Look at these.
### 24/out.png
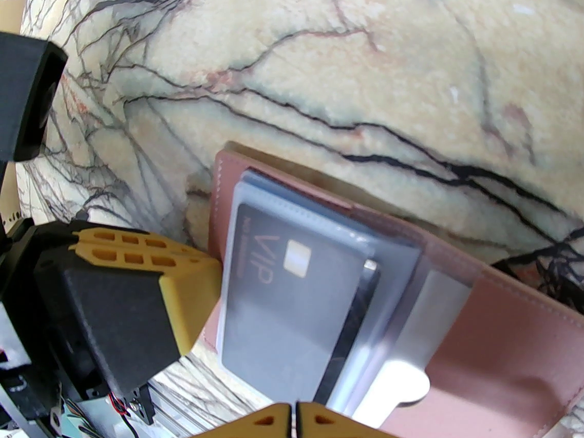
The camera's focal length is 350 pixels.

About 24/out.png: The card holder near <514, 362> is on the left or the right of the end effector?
Right.
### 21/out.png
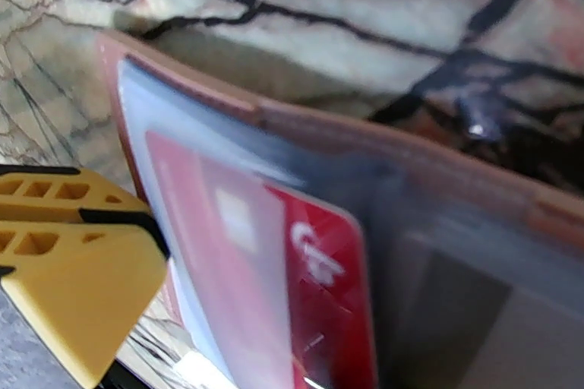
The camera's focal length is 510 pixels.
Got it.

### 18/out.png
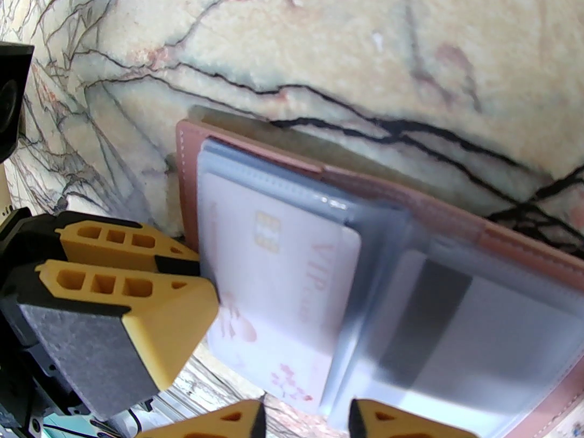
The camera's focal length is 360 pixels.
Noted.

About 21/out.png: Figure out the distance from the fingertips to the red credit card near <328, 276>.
2.7 cm.
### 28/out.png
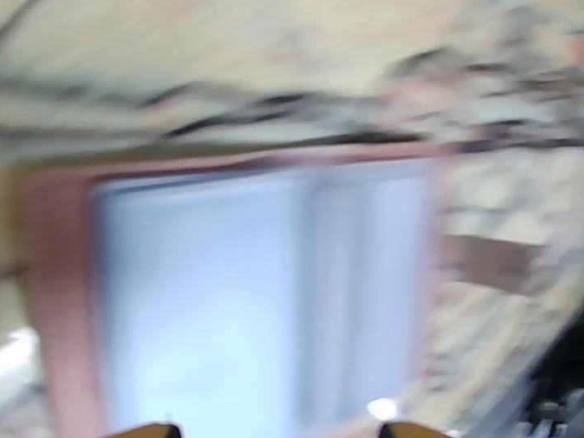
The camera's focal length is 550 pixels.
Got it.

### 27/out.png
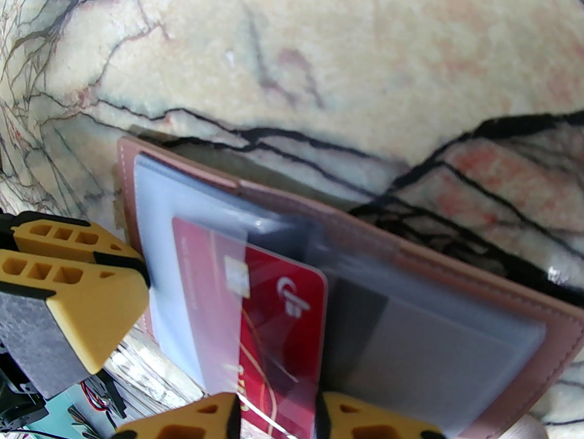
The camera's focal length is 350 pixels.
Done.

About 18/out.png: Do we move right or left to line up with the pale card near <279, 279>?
Left.
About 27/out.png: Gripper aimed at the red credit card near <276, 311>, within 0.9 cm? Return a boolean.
False
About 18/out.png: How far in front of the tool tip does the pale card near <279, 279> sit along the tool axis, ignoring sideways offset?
2.7 cm.
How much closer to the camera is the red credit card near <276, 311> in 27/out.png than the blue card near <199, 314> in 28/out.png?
5.3 cm.
